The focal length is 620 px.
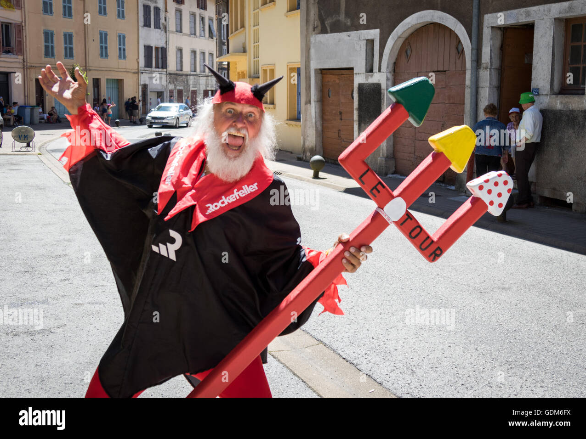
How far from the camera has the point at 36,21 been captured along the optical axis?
40.4m

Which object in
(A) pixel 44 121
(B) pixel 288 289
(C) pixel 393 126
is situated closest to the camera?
(C) pixel 393 126

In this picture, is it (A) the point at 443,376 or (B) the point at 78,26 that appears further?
(B) the point at 78,26

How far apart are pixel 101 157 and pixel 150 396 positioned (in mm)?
1657

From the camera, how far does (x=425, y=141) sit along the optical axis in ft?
47.6

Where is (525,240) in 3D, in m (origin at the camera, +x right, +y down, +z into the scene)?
(3.39, 0.31, 9.03)

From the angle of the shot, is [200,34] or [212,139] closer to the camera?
[212,139]

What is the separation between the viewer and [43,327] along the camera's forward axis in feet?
17.3

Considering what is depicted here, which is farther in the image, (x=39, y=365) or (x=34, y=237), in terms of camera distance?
(x=34, y=237)

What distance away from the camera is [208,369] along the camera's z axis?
9.54 ft

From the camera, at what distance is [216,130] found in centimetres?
306

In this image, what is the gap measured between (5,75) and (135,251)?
131 ft

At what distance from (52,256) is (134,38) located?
147 feet

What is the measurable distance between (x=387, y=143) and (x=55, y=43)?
3345cm

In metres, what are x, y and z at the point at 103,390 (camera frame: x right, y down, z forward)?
(-0.87, 0.79, 2.86)

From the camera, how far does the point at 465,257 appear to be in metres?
7.90

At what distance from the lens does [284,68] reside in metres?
21.7

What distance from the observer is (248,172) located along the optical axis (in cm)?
299

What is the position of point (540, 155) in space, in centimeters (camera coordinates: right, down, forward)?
(450, -117, 1125)

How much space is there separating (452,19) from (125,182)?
1132 centimetres

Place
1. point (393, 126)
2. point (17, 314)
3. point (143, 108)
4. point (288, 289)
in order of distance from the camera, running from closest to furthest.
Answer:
point (393, 126) < point (288, 289) < point (17, 314) < point (143, 108)

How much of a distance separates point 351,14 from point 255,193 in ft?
49.0

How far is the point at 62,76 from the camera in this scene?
331cm
